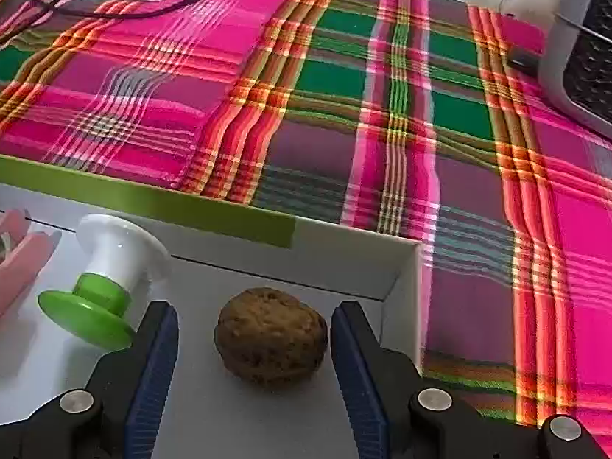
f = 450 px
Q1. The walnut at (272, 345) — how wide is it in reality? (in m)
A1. Something like 0.031 meters.

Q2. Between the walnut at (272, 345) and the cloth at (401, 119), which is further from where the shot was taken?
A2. That's the cloth.

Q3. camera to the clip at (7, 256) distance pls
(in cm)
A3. I'd say 13.9 centimeters.

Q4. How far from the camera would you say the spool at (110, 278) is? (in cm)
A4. 12.4 centimeters, roughly.

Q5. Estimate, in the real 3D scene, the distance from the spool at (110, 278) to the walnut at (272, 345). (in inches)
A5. ~1.9 inches

